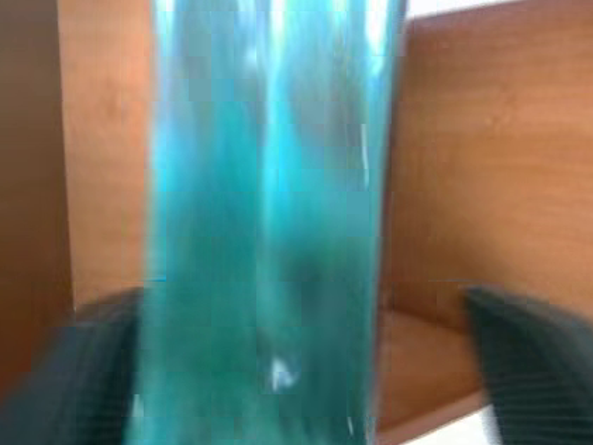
> Give the 3D distance separating the surface at (106,361) and the book at pixel (271,202). Answer in centimetres. Reply in plain English.
Between the surface at (106,361) and the book at pixel (271,202), the distance is 3.1 cm.
> Give the 3D distance separating the surface at (299,248) and the surface at (345,251). Answer in centimetres. Reply in plain English.
Between the surface at (299,248) and the surface at (345,251), the distance is 0.7 cm.
> Give the 3D distance separating the surface at (168,334) and the surface at (272,235). Answer in centimetres. Reply in plain English.
Between the surface at (168,334) and the surface at (272,235), the distance is 2.0 cm.
> Give the 3D distance separating the surface at (566,402) and the surface at (116,395). Answer in centimetres. Reply in plain English.
Between the surface at (566,402) and the surface at (116,395), the distance is 6.0 cm.
